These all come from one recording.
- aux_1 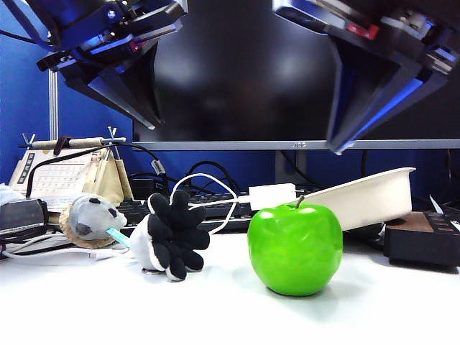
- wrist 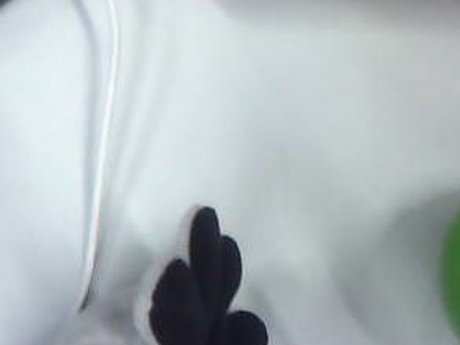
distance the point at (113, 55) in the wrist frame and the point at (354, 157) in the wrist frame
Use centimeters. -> 10.0
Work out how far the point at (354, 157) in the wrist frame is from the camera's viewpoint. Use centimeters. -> 27.3
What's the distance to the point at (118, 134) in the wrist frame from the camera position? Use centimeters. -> 26.6
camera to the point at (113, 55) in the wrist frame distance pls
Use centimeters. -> 27.1
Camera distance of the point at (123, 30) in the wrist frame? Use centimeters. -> 27.8
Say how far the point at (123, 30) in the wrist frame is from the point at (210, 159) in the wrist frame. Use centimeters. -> 6.3
